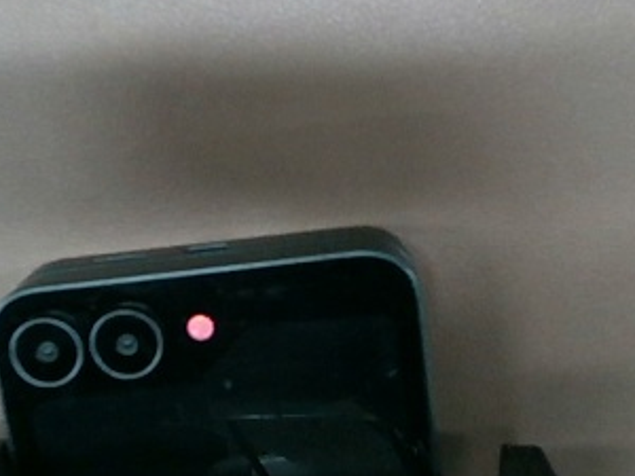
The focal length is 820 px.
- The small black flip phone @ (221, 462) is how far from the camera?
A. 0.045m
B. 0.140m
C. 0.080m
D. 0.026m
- B
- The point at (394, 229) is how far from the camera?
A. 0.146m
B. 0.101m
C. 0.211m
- A
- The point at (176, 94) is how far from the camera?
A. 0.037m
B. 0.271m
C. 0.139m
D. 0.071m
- C
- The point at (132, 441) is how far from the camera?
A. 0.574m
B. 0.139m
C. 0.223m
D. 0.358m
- B
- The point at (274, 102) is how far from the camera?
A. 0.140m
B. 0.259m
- A
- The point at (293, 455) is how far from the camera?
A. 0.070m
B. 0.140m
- B
